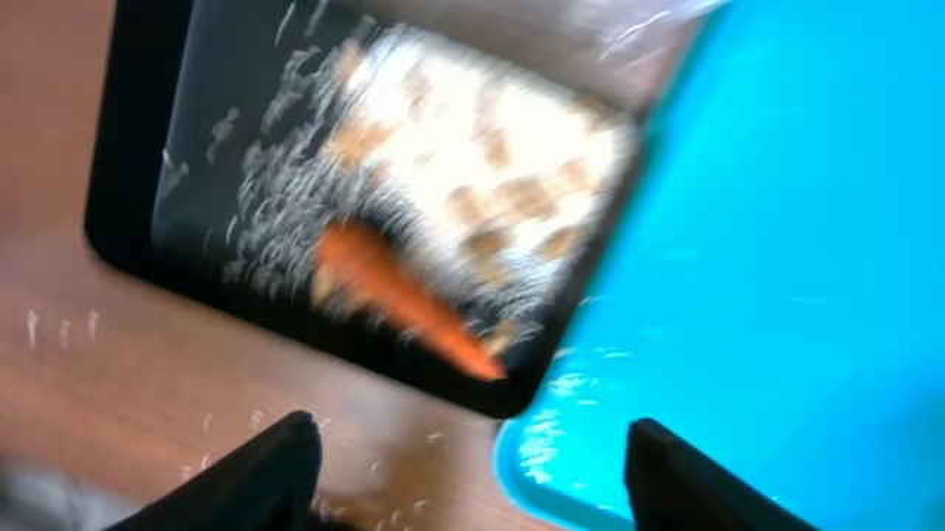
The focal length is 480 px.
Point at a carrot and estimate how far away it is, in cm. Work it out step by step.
Location: (352, 255)
Edges: (322, 236), (486, 350)
Span in pixels = √((486 − 322)² + (350 − 236)²) = 200 px
Actual span ≈ 12.3 cm
Depth = focal length × actual span ÷ span in pixels = 480 × 12.3 ÷ 200 = 29.5 cm
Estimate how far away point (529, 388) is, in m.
0.303
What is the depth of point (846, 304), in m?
0.279
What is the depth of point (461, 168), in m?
0.268
